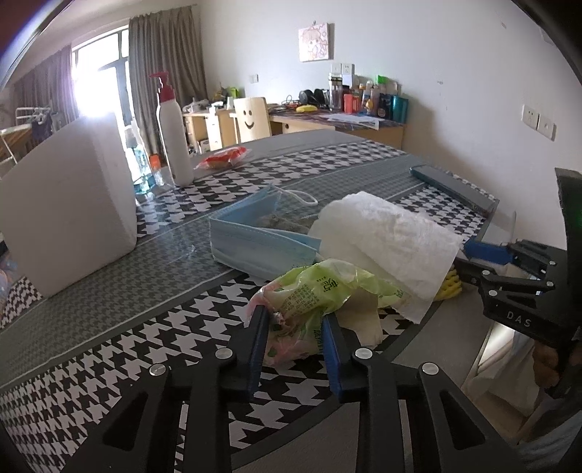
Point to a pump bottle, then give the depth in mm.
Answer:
(173, 142), 274 mm

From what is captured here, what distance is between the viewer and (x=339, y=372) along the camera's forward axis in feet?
0.228

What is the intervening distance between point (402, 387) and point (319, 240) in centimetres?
10.4

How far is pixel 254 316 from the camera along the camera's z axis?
0.101 meters

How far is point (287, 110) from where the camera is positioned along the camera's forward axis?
104.3 centimetres

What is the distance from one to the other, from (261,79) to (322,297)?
2.304 m

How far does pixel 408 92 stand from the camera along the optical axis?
0.828 meters

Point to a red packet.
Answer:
(222, 158)

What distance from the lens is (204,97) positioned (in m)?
2.733

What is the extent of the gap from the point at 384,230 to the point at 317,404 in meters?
0.130

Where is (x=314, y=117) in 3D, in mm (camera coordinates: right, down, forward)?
(94, -581, 825)

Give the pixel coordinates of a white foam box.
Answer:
(69, 197)

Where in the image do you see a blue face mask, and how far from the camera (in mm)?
[255,244], 151 mm

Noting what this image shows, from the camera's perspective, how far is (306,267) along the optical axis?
0.382 ft

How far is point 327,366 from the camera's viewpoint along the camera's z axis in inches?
3.32

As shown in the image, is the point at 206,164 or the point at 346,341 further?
the point at 206,164

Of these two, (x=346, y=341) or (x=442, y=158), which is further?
(x=442, y=158)

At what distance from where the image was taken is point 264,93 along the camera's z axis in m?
1.713

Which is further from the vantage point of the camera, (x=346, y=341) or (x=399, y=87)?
(x=399, y=87)

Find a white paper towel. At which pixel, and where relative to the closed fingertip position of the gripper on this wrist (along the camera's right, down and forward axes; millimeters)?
[386,233], offset (71, -50, 28)

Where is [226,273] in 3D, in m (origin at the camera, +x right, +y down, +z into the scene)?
(-0.055, 0.017, 0.182)

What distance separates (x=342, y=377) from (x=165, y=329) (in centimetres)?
13.4
